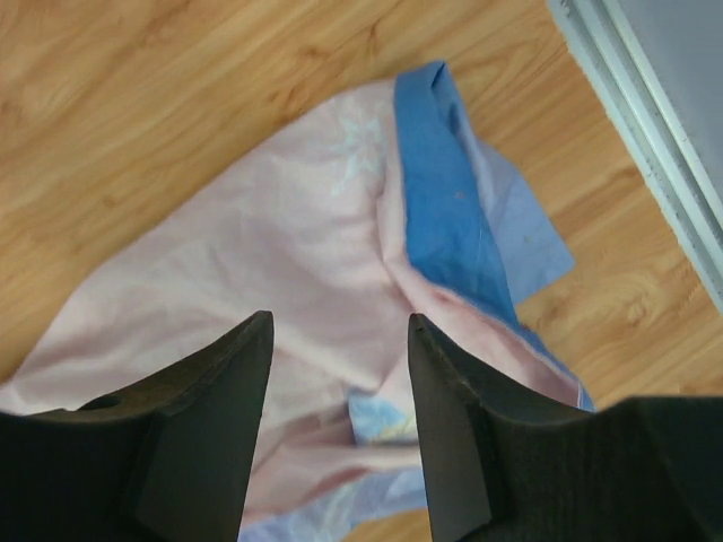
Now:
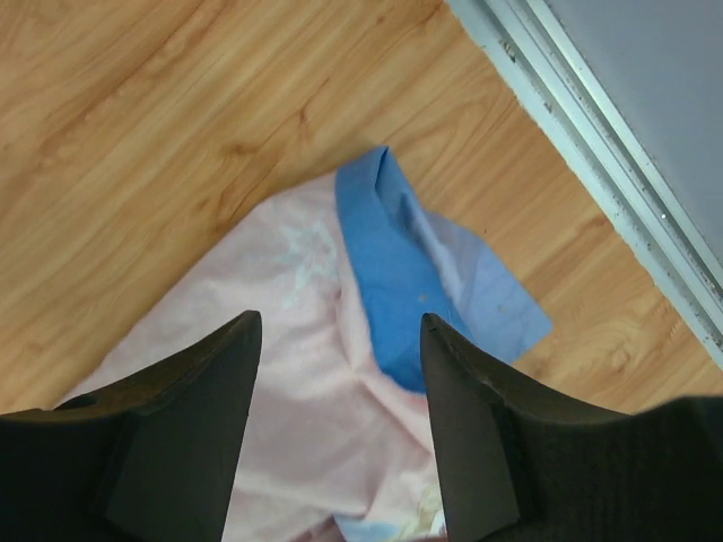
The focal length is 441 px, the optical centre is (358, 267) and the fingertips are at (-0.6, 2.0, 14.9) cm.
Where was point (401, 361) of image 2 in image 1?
[431, 259]
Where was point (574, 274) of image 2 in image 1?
[601, 220]
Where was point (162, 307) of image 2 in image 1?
[227, 175]
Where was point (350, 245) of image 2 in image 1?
[400, 140]
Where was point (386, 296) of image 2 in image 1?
[426, 188]
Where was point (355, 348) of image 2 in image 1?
[389, 241]
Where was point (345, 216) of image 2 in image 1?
[399, 116]
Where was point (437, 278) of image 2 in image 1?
[475, 185]
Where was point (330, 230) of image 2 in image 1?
[383, 131]
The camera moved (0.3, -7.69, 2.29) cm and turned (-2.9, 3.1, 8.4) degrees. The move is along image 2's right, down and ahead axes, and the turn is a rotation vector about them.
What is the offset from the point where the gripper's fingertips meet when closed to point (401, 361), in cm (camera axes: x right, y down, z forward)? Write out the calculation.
In image 1: (431, 259)
Lens distortion: small
Without the rotation = (431, 259) rotated by (2.9, -3.1, -8.4) degrees = (403, 228)
Shift in y = 228 - 361 = -133 px
Pixels from centre = 228 - 267 = -39 px
Depth = (focal length * move down - pixels from centre * move ahead) / shift = (441 * (-7.69) - (-39) * 2.29) / (-133) = (-3391.29 - (-89.31)) / (-133) = -3301.98 / (-133) = 24.8 cm
Right of the camera = (x - centre x) * depth / focal length = (401 - 358) * 24.8 / 441 = 2.4 cm
Down from the camera = (y - centre y) * depth / focal length = (361 - 267) * 24.8 / 441 = 5.3 cm
Offset = (right, down, depth) - fingertips = (2.4, 5.3, 24.8) - (-0.6, 2.0, 14.9) = (3.0, 3.3, 9.9) cm
Between the fingers? no
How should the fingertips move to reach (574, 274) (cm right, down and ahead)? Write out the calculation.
In image 1: (601, 220)
Lens distortion: small
Without the rotation = (601, 220) rotated by (2.9, -3.1, -8.4) degrees = (562, 166)
Shift in y = 166 - 274 = -108 px
Pixels from centre = 166 - 267 = -101 px
Depth = (focal length * move down - pixels from centre * move ahead) / shift = (441 * (-7.69) - (-101) * 2.29) / (-108) = (-3391.29 - (-231.29)) / (-108) = -3160 / (-108) = 29.3 cm
Right of the camera ≈ 14.5 cm
Down from the camera ≈ 0.5 cm
Offset = (right, down, depth) - fingertips = (14.5, 0.5, 29.3) - (-0.6, 2.0, 14.9) = (15.1, -1.5, 14.4) cm
Between the fingers? no
